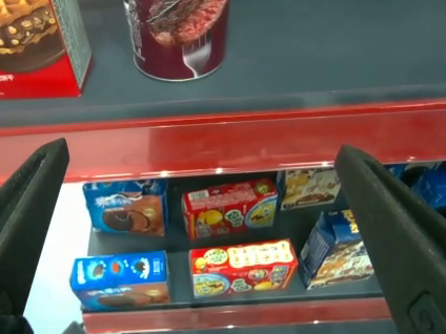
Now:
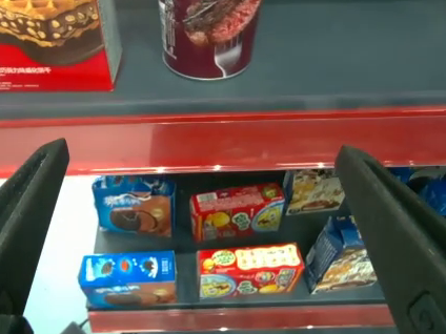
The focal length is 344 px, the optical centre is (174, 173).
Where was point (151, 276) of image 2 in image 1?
[143, 277]
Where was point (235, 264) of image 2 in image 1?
[227, 262]
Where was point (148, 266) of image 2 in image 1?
[140, 267]
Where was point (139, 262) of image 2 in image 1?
[130, 263]
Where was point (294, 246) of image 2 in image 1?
[287, 242]
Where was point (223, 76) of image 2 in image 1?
[194, 76]
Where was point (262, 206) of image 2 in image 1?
[255, 202]
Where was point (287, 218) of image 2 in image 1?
[282, 213]
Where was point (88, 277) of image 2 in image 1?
[80, 280]
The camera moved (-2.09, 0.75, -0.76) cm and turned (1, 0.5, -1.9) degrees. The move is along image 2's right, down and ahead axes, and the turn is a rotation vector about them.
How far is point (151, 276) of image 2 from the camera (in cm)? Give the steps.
Same point in image 1: (143, 277)
Lens distortion: small
Without the rotation = (143, 277) rotated by (-1, -0.5, 1.9) degrees = (136, 283)
Shift in x = 136 - 151 = -15 px
Pixels from centre = 136 - 174 = -38 px
Depth = (focal length * move right - pixels from centre * move ahead) / shift = (344 * (-2.09) - (-38) * (-0.76)) / (-15) = (-718.96 - 28.88) / (-15) = -747.84 / (-15) = 49.9 cm
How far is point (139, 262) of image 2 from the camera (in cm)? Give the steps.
Same point in image 1: (130, 263)
Lens distortion: small
Without the rotation = (130, 263) rotated by (-1, -0.5, 1.9) degrees = (124, 268)
Shift in x = 124 - 139 = -15 px
Pixels from centre = 124 - 174 = -50 px
Depth = (focal length * move right - pixels from centre * move ahead) / shift = (344 * (-2.09) - (-50) * (-0.76)) / (-15) = (-718.96 - 38) / (-15) = -756.96 / (-15) = 50.5 cm
